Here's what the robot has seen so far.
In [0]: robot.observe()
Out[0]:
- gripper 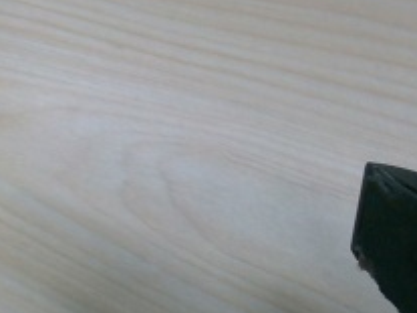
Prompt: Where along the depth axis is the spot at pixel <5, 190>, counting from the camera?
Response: Around 13.4 cm

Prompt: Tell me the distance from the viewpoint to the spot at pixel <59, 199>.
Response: Around 13.3 cm

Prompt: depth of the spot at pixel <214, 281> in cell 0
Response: Around 12.4 cm

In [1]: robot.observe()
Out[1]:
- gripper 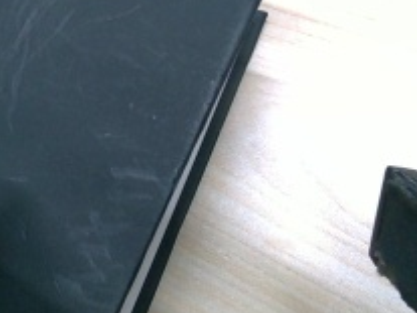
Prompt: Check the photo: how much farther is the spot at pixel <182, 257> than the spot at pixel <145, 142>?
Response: Around 3.1 cm

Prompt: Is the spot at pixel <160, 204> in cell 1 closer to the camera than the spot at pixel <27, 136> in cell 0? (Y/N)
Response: Y

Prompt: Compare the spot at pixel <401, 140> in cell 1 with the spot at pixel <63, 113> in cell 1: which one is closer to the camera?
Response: The spot at pixel <63, 113> in cell 1

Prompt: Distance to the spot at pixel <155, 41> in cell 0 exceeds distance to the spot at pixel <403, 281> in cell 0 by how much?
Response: Around 8.5 cm

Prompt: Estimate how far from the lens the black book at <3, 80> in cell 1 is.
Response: Around 10.4 cm

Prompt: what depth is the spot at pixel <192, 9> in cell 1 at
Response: Around 11.3 cm

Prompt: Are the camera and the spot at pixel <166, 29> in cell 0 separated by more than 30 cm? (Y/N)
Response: N

